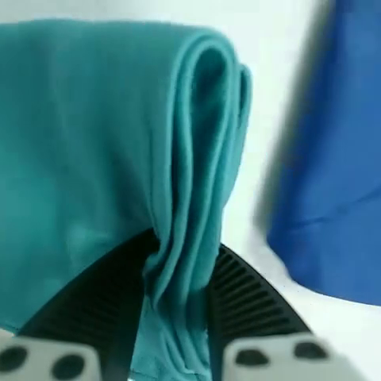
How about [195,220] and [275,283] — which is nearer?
[195,220]

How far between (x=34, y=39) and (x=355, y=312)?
0.215 m

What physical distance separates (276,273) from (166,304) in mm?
102

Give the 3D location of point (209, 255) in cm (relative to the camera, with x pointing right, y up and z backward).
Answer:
(0.6, -2.0, -11.2)

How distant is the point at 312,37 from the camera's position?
16.7 centimetres

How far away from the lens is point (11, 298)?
0.163 meters

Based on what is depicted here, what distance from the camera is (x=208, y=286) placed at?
107 millimetres

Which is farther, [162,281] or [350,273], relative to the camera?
[350,273]

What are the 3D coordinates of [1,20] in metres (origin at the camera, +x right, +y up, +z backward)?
(-0.088, 0.078, -0.166)

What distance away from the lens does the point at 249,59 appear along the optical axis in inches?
6.71

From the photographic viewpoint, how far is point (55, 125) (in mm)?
146

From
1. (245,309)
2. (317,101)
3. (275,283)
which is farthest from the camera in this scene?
(275,283)

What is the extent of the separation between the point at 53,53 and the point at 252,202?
11.6 cm

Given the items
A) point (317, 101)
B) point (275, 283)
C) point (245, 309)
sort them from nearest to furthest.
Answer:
1. point (245, 309)
2. point (317, 101)
3. point (275, 283)

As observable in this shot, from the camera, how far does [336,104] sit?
0.521 feet

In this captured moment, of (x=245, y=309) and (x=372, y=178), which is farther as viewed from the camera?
(x=372, y=178)

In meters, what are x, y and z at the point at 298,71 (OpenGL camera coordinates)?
(0.052, 0.057, -0.172)

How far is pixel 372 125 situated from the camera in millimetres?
160

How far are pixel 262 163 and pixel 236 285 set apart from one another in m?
0.094

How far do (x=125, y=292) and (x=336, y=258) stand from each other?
0.111m

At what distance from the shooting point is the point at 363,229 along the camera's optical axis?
0.170m

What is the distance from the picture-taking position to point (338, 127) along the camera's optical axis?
0.160 meters

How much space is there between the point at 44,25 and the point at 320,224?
144 millimetres
